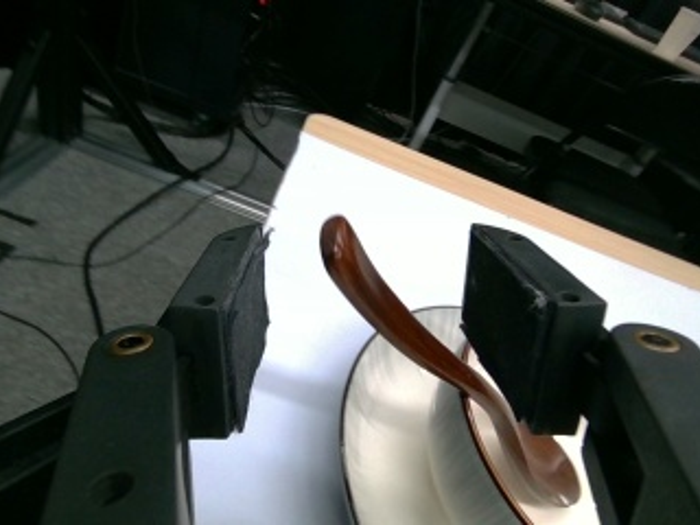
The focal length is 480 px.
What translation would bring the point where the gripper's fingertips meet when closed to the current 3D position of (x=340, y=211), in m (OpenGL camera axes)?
(-0.014, 0.038, -0.220)

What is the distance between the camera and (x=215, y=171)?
4.676 ft

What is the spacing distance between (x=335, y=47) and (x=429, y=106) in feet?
1.212

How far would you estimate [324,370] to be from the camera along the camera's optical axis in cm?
23.2

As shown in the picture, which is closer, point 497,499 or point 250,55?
point 497,499

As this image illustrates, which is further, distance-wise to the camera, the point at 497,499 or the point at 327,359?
the point at 327,359

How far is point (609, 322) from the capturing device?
361mm

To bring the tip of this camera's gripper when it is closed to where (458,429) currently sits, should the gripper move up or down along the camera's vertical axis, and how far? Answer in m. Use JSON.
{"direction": "down", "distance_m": 0.051}

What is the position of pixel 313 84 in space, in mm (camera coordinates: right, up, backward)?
(-129, 631, -1677)

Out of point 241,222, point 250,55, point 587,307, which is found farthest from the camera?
point 250,55

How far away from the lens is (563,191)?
113.0 cm

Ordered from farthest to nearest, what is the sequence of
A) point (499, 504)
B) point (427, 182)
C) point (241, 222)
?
1. point (241, 222)
2. point (427, 182)
3. point (499, 504)

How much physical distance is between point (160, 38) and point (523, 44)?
1233 millimetres

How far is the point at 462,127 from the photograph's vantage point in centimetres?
166.1

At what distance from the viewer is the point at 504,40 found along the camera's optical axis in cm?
170.9

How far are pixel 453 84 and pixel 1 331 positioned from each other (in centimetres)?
141.5

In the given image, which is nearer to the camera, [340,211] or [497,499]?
[497,499]

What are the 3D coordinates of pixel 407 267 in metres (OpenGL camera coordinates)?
(0.038, -0.004, -0.315)

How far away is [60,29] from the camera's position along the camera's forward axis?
108.1cm

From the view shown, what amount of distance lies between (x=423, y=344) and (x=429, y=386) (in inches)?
4.93

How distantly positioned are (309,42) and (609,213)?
43.01 inches

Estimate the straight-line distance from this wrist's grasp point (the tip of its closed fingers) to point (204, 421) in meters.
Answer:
0.051

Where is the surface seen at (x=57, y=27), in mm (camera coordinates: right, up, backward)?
(-676, 544, -1072)

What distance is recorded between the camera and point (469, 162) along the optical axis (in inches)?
78.69

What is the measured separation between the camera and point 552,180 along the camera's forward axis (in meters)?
1.152

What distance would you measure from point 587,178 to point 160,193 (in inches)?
44.24

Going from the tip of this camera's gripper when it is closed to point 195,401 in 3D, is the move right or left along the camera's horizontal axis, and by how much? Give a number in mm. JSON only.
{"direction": "left", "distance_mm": 33}
